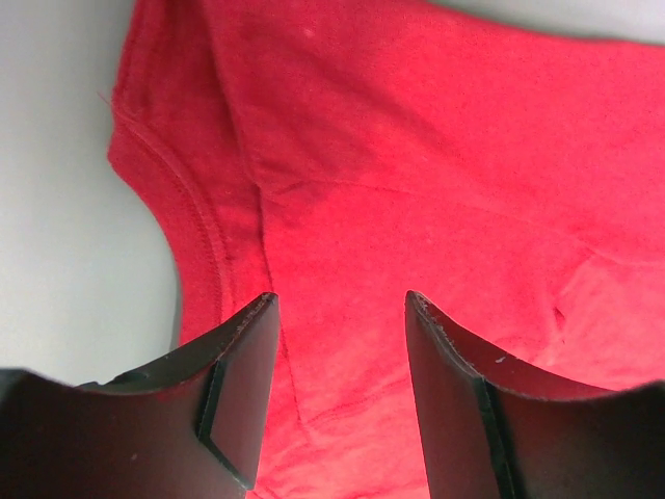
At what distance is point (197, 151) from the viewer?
0.165m

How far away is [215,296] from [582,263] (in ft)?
0.699

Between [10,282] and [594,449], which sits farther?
[10,282]

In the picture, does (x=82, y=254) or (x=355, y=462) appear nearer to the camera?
(x=82, y=254)

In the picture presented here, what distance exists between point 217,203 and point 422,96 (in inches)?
3.99

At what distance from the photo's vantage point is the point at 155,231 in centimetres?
17.8

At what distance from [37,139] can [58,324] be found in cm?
8.7

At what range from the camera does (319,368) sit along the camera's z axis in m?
0.236

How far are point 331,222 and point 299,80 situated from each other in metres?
0.064

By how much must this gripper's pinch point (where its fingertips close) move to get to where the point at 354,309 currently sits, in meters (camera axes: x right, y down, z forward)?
(0.008, 0.013, 0.071)

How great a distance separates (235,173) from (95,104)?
57 mm

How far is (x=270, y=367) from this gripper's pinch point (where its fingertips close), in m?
0.034

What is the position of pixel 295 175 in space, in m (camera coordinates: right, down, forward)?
(-0.018, -0.033, 0.177)

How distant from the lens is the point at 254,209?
0.185m

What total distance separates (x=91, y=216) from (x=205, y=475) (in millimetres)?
135

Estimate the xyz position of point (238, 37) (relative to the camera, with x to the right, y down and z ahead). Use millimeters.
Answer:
(-37, -78, 148)

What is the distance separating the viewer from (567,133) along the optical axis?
20.6 centimetres

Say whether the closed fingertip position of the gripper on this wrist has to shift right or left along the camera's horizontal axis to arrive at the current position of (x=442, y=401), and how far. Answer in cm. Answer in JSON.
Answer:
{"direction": "right", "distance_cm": 2.3}

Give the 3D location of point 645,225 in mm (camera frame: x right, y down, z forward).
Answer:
(192, -16, 251)

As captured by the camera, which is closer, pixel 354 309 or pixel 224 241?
pixel 224 241

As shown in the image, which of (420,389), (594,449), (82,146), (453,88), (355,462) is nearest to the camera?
(594,449)

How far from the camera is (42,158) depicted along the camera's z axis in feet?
0.507

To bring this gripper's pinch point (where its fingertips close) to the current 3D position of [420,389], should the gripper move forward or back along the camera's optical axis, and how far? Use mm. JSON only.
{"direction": "back", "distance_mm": 30}

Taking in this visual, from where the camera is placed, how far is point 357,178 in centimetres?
18.6

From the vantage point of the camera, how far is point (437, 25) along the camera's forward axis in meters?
0.165

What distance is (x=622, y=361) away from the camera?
0.333 m

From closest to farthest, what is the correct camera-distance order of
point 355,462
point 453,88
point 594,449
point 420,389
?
point 594,449
point 420,389
point 453,88
point 355,462
